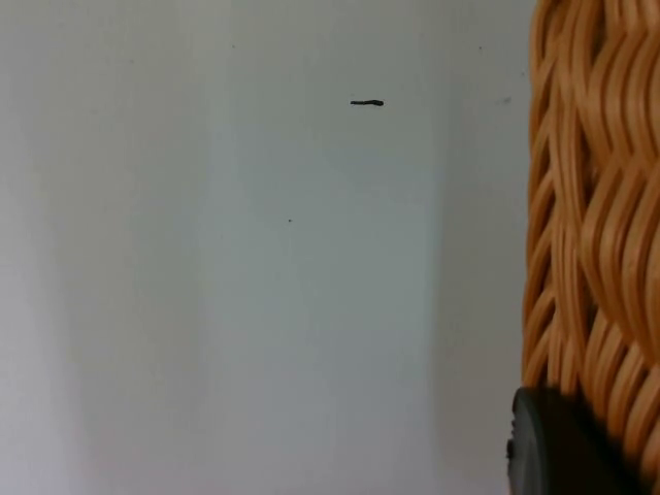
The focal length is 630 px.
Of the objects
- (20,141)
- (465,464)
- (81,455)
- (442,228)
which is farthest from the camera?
(465,464)

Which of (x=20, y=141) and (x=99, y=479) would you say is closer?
(x=20, y=141)

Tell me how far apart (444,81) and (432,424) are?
0.530ft

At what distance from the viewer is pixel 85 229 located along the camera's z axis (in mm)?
225

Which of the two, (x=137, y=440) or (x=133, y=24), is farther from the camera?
(x=137, y=440)

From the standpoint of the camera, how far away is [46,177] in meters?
0.22

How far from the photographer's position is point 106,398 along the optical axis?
24.4 centimetres

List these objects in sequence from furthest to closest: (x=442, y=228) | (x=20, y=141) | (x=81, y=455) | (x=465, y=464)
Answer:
(x=465, y=464)
(x=442, y=228)
(x=81, y=455)
(x=20, y=141)

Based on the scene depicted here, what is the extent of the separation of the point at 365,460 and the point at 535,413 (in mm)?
186

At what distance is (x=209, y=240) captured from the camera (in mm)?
244

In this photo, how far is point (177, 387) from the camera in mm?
254

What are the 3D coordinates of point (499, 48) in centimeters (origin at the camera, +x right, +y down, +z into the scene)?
(7.1, -9.1, 27.5)

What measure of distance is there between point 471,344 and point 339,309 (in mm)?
76

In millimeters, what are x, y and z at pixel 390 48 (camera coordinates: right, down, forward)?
(23, -84, 255)

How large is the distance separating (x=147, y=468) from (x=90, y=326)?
2.58 inches

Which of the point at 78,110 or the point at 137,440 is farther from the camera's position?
the point at 137,440

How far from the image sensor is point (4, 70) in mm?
204

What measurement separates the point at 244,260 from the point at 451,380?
0.405 feet

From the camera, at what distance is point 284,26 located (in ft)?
0.78

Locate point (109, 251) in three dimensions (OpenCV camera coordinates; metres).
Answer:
(-0.081, -0.003, 0.230)

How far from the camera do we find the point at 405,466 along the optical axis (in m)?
0.31

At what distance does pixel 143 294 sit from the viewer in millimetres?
239

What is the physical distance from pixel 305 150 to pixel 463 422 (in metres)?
0.16
